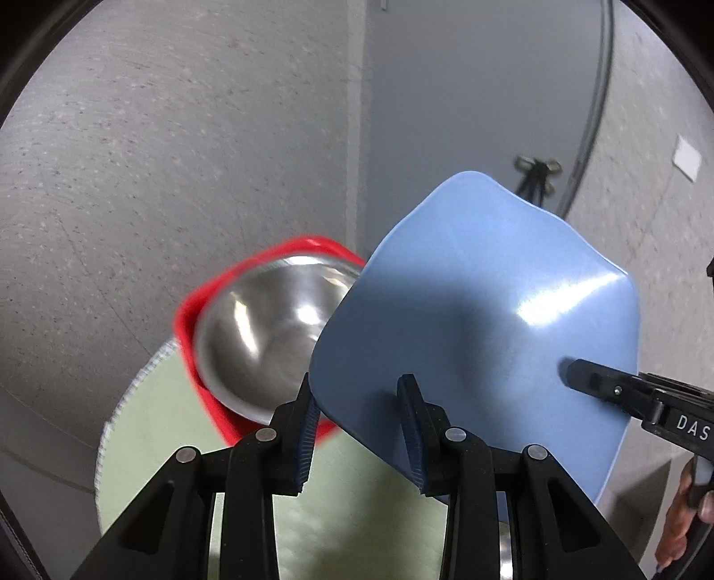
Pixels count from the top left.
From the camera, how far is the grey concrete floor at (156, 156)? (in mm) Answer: 394 millimeters.
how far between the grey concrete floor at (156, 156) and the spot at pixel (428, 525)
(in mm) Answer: 736 millimeters.
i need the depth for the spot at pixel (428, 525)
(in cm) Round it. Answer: 19 centimeters.
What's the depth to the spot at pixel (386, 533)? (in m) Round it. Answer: 0.19 meters.
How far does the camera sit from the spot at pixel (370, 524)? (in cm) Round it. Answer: 19 centimeters.
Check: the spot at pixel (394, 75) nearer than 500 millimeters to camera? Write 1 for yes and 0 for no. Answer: 0
